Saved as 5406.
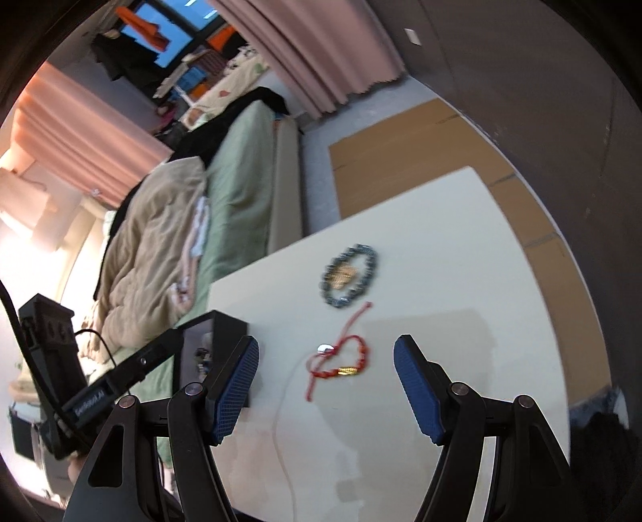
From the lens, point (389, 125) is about 103.2 centimeters away.
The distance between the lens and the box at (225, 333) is 27.7 centimeters.
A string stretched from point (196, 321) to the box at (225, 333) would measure 5.9 centimeters.
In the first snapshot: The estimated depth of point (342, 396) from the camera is 21.1 centimeters.
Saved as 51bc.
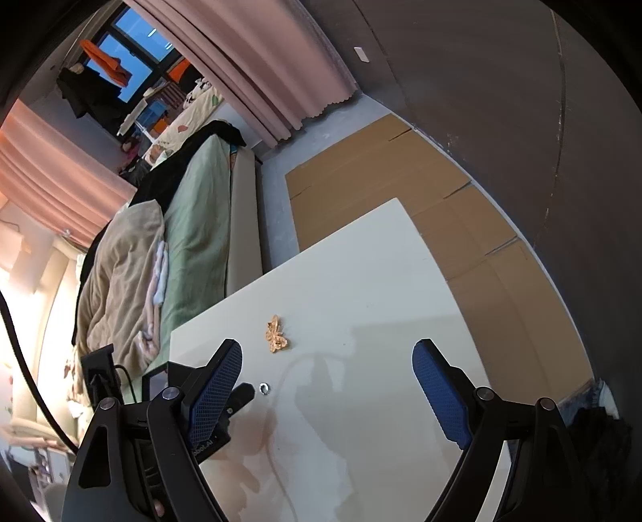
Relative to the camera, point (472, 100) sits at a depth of 41.0 centimeters.
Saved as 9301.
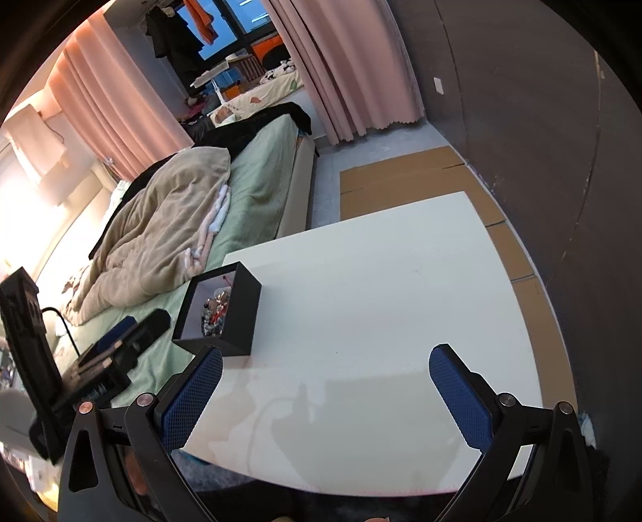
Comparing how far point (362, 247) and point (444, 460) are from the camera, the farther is point (362, 247).
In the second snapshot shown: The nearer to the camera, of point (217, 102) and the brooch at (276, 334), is the brooch at (276, 334).
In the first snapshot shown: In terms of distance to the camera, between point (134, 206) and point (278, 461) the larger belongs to point (134, 206).
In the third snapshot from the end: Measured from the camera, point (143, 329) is 42.0 centimeters away.
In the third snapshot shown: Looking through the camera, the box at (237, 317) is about 29.5 centimeters away.
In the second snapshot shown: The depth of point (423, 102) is 67.5 centimeters.
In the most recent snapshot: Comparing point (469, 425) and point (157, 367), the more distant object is point (157, 367).
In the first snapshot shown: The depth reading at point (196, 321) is 30.1 centimeters.
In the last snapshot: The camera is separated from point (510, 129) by 49.8 centimeters.
